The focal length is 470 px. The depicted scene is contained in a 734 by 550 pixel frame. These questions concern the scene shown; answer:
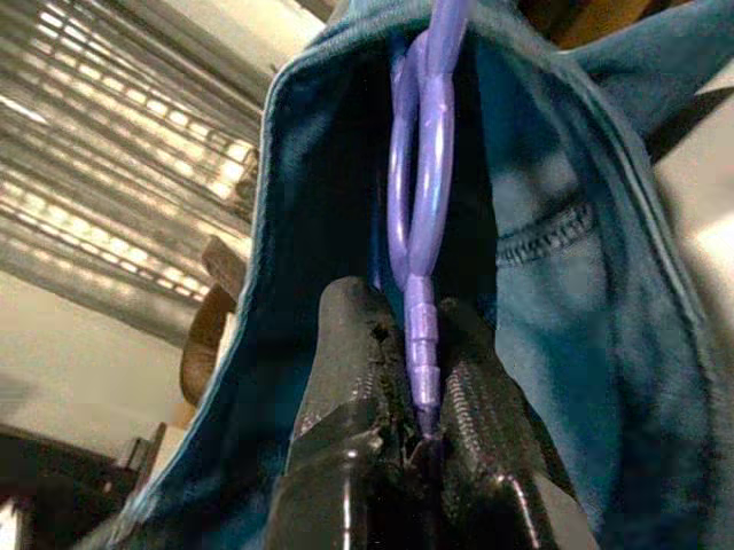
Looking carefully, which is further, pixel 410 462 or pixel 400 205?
pixel 400 205

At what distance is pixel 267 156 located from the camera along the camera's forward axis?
0.433 ft

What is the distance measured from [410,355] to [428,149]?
0.115ft

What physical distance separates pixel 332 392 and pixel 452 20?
0.211ft

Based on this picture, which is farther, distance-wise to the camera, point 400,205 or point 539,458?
point 400,205

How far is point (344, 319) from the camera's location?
0.076 metres

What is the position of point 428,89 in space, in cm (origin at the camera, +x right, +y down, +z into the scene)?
(1.1, -3.2, 8.0)

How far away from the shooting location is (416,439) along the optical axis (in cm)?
6.0

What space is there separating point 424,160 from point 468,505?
53 millimetres

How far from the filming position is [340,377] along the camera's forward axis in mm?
64

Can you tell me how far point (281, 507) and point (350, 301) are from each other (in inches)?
1.40

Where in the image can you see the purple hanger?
[423, 219]

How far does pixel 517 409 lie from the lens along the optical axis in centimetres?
6.3

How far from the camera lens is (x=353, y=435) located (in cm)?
5.6

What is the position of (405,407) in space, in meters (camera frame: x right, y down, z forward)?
(0.006, 0.018, 0.062)

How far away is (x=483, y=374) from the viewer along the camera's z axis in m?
0.067

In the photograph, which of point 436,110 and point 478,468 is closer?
point 478,468

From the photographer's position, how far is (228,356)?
0.477ft
